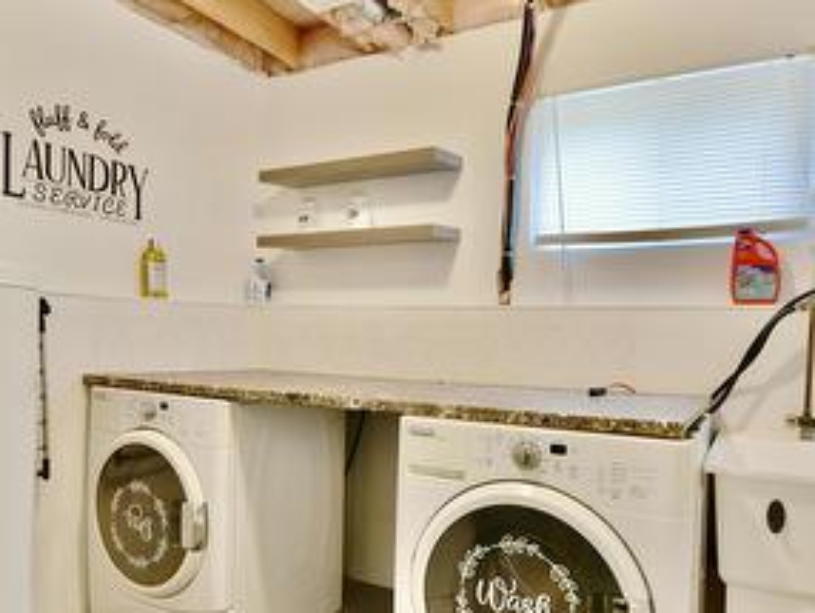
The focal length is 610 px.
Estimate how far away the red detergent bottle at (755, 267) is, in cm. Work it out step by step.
Edges: (755, 230), (755, 305)
Physical size ≈ 24.3 cm
Size in pixels = 305 − 230 = 75 px
Distance from the camera = focal length × physical size ÷ size in pixels = 610 × 24.3 ÷ 75 = 197.6 cm
